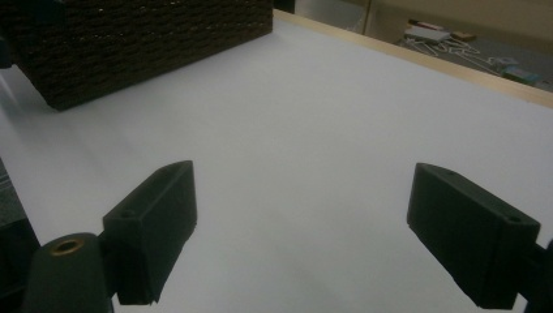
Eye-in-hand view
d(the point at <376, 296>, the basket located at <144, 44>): 0.386 metres
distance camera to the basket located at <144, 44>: 0.371 metres
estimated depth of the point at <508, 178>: 0.261 metres
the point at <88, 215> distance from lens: 0.237 metres
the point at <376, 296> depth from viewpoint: 0.189 metres
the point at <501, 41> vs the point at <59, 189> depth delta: 1.035 metres
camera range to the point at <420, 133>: 0.307 metres
